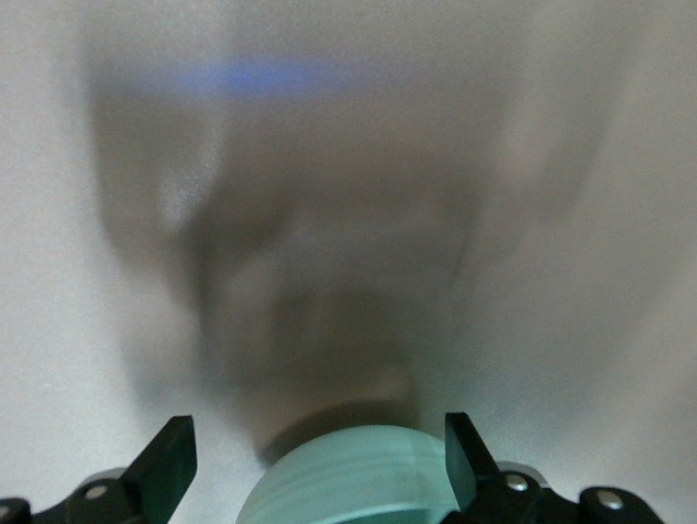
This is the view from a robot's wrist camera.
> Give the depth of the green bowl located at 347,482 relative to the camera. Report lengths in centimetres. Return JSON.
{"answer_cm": 15.7}
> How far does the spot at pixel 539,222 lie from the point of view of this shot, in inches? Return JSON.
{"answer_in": 6.1}
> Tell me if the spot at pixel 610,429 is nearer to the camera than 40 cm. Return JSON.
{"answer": true}
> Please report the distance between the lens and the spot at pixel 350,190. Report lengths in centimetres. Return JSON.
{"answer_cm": 13.8}
